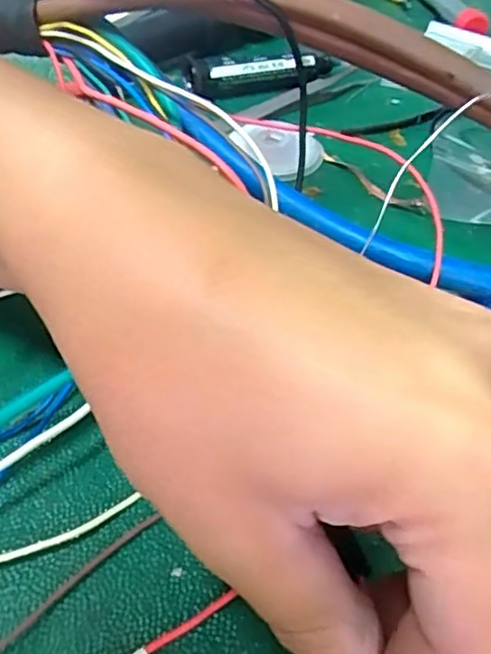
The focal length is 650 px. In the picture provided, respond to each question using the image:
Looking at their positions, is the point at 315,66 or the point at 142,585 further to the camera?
the point at 315,66

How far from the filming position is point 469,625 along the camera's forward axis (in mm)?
114

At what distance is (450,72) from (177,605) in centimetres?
20.0

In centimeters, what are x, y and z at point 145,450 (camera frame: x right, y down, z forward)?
(-1.9, 2.3, 12.4)

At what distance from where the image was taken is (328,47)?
0.807 ft

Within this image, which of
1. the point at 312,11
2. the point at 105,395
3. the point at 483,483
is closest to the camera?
the point at 483,483

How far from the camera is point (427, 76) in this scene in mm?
239

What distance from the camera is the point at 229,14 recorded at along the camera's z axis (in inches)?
9.76

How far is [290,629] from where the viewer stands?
0.141 metres

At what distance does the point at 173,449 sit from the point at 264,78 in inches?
12.32

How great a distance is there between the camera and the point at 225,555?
133 mm

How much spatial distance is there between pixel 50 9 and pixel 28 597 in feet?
0.662

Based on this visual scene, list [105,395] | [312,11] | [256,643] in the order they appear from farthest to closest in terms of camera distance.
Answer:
1. [312,11]
2. [256,643]
3. [105,395]

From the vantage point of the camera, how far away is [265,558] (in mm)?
131

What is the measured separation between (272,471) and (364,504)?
0.016m

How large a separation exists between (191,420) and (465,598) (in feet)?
0.180

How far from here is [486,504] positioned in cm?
10.3

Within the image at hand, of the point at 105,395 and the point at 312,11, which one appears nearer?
the point at 105,395

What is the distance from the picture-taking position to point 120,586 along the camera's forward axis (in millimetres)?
183

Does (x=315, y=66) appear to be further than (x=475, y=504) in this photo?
Yes

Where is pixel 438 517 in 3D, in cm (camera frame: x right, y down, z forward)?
(3.1, 3.0, 10.5)

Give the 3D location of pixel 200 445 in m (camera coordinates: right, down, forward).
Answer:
(-0.008, 0.021, 0.116)

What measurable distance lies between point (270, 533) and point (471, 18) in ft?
1.381
